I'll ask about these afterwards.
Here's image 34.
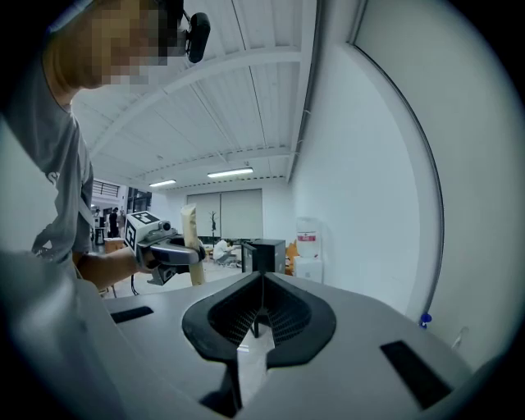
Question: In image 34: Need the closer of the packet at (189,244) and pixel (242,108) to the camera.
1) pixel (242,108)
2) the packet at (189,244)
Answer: 2) the packet at (189,244)

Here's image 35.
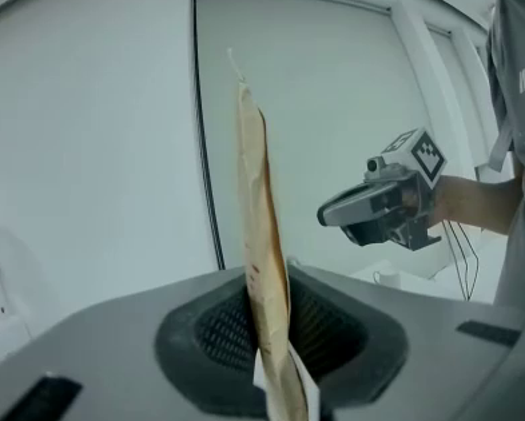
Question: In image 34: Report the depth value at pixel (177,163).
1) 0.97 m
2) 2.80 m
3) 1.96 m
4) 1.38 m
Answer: 2) 2.80 m

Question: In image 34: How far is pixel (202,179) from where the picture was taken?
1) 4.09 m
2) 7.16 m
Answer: 1) 4.09 m

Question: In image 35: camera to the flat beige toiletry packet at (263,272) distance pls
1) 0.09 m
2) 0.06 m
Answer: 1) 0.09 m

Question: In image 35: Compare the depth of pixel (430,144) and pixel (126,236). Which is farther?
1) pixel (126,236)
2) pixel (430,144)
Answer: 1) pixel (126,236)

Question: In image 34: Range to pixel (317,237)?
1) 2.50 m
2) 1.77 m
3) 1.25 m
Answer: 3) 1.25 m

